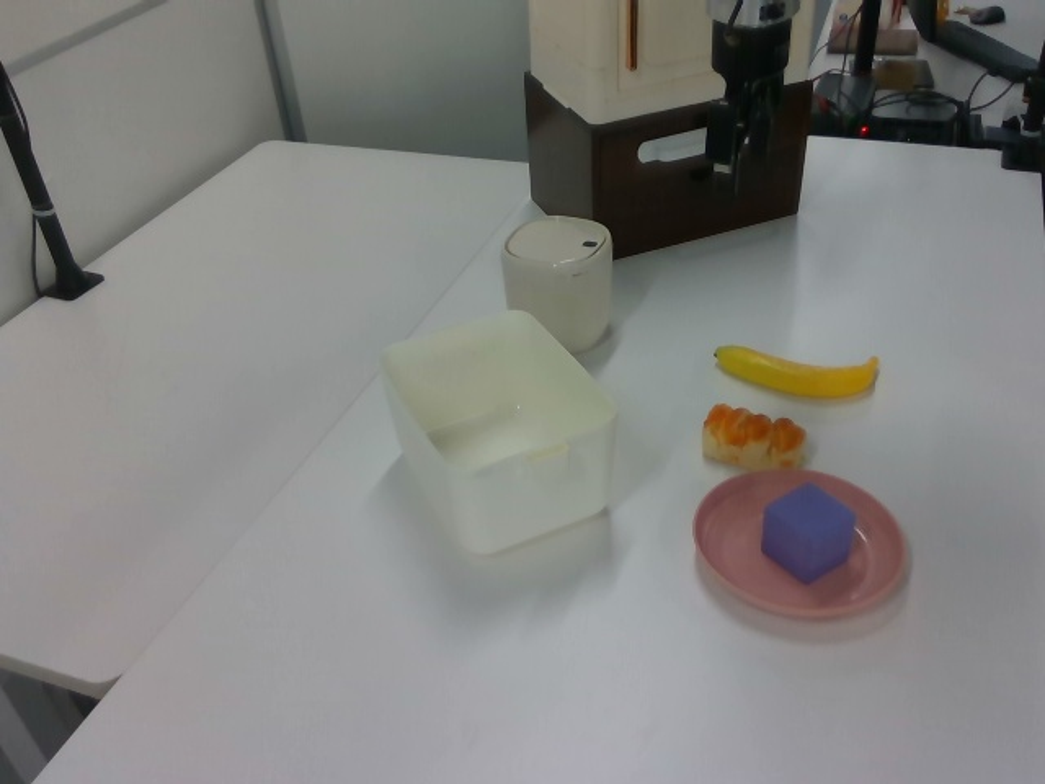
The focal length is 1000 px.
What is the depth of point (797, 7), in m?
0.931
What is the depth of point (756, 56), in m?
0.947
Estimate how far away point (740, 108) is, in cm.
98.1
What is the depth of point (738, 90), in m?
0.973
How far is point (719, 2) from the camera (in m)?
0.926
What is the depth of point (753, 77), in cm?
96.1
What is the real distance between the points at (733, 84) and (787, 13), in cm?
8.0
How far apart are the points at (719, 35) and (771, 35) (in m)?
0.049
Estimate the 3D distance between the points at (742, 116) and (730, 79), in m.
0.042
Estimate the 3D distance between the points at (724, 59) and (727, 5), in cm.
5.6
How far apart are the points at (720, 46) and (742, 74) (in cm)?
3.4
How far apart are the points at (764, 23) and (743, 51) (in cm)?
3.4
